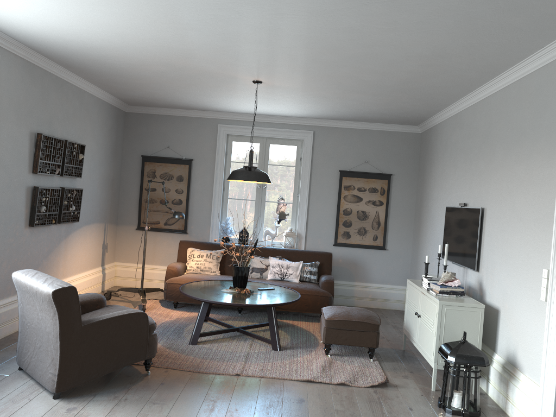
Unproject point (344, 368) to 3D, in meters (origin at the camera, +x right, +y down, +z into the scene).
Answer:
(0.61, 1.48, 4.38)

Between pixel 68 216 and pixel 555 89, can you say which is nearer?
pixel 555 89

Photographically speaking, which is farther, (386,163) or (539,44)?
(386,163)

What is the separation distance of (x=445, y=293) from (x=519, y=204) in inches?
39.8

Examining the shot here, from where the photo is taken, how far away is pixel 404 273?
7190mm

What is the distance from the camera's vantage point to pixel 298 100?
5.92 metres

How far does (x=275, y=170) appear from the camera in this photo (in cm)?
730

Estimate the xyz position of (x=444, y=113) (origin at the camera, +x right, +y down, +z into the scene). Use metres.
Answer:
(2.04, -1.13, 5.88)

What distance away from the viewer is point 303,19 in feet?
10.8

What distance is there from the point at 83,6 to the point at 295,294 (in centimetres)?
339

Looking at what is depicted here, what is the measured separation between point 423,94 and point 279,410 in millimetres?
3498

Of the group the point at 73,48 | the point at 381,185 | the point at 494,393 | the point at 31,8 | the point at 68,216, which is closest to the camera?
the point at 31,8

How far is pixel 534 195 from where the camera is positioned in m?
3.61

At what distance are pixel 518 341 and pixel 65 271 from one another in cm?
487

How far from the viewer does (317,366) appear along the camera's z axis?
431 centimetres

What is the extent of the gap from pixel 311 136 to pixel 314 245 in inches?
64.0

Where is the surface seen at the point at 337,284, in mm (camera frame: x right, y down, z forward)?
(890, 1188, 7204)

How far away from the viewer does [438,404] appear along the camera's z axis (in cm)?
370

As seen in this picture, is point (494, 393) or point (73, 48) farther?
point (73, 48)

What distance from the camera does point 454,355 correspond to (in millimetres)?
3568

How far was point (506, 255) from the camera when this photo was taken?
13.1ft

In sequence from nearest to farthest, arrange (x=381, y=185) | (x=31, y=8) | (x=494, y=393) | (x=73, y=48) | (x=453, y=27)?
(x=453, y=27) < (x=31, y=8) < (x=494, y=393) < (x=73, y=48) < (x=381, y=185)

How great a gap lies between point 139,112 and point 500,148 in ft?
16.9
